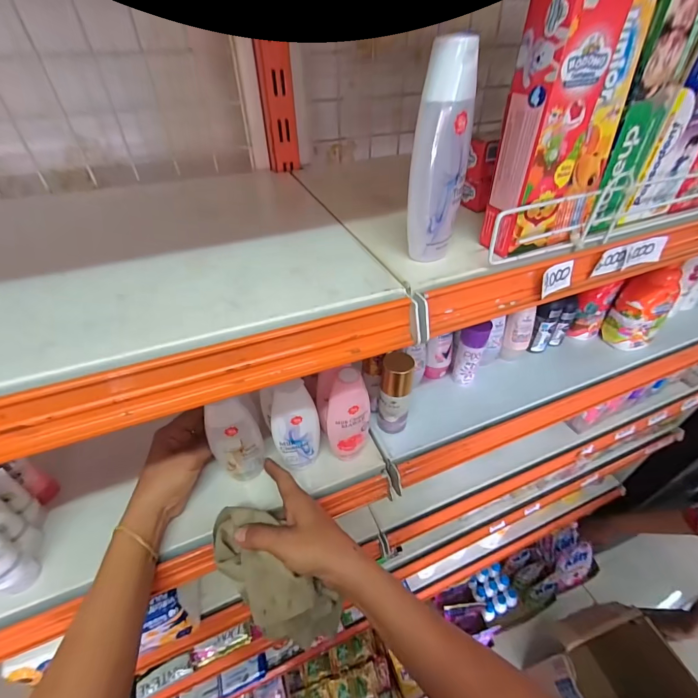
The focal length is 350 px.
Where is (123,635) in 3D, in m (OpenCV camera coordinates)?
(-0.182, 0.231, 0.286)

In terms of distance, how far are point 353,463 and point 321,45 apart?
64.2 centimetres

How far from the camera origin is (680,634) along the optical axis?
132.9 cm

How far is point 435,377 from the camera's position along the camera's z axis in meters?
0.52

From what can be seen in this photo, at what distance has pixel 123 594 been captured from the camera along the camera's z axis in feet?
0.98

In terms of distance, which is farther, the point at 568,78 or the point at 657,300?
the point at 657,300

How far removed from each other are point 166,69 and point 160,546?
529mm

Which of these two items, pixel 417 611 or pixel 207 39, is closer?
pixel 417 611

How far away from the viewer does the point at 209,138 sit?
46.7 centimetres

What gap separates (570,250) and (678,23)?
0.487ft

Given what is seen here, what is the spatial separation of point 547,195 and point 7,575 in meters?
0.55

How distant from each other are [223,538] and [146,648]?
23.5cm

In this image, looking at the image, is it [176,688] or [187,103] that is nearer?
[187,103]

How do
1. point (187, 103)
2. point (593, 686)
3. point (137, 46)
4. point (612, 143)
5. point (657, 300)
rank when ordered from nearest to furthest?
point (612, 143) → point (137, 46) → point (187, 103) → point (657, 300) → point (593, 686)

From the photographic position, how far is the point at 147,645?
425 millimetres

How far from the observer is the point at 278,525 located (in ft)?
1.10

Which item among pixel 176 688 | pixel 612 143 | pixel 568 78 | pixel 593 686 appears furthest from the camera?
pixel 593 686

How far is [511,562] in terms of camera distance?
137.6cm

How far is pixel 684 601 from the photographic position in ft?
4.64

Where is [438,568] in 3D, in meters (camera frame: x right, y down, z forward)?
(0.240, 0.590, 0.953)

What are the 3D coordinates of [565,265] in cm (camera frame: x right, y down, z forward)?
(18.2, -7.0, 29.7)

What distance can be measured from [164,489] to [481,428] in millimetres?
376

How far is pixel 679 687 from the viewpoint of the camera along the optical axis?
99.1 cm
